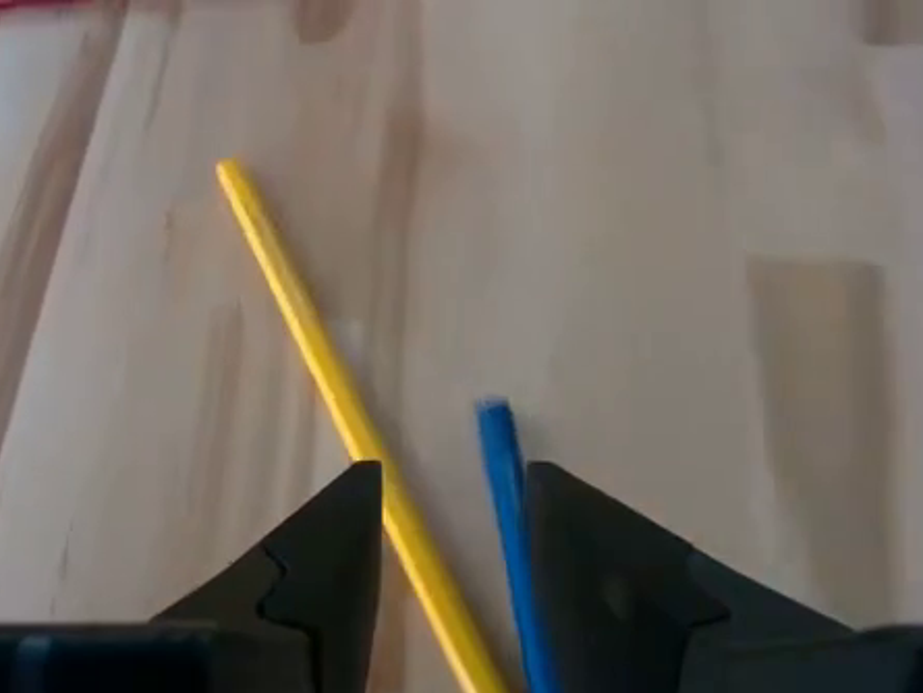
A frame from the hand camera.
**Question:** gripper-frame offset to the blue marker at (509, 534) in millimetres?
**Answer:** 13 mm to the right, 26 mm down and 29 mm forward

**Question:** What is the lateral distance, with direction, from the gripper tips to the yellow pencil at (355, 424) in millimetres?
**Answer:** 21 mm to the left

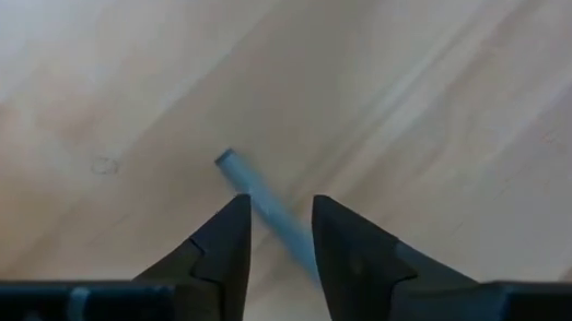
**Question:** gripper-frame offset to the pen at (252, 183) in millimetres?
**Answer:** 11 mm to the left, 2 mm up and 17 mm forward

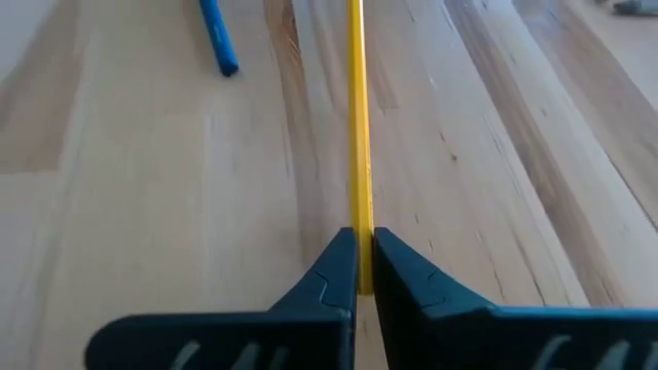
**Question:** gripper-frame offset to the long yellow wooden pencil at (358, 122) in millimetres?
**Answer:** 2 mm to the left, 34 mm up and 32 mm forward

